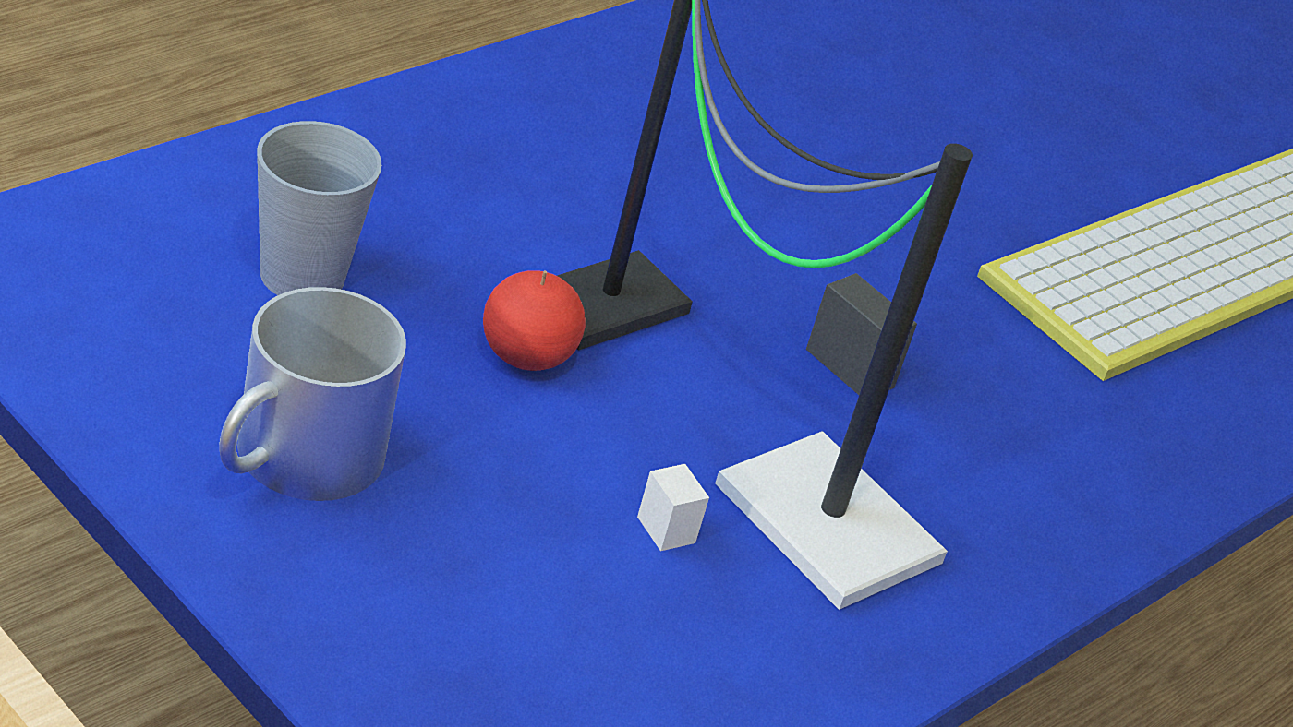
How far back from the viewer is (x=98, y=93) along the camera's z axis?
9.132ft

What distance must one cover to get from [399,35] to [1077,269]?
1.434m

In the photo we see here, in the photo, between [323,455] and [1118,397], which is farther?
[1118,397]

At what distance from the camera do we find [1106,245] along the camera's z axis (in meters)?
1.802

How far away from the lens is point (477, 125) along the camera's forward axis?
178.3 centimetres

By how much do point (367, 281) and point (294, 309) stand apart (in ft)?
0.546

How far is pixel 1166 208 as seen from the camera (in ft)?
6.098

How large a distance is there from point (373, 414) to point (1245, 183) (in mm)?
830

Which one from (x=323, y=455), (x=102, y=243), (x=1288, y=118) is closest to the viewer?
(x=323, y=455)

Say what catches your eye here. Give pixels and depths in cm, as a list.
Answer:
- cup (311, 220): 152.8 cm
- block (672, 506): 144.8 cm

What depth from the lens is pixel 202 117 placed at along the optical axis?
2.790 metres

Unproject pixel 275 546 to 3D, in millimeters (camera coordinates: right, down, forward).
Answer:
(-219, 108, 1406)

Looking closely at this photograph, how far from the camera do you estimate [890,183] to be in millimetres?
1385

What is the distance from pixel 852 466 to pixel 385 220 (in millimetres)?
400

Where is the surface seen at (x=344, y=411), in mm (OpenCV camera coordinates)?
(-177, 28, 1400)

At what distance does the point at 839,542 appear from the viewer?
148.8 centimetres

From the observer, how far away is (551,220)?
5.611 feet

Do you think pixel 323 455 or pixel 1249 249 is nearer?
pixel 323 455
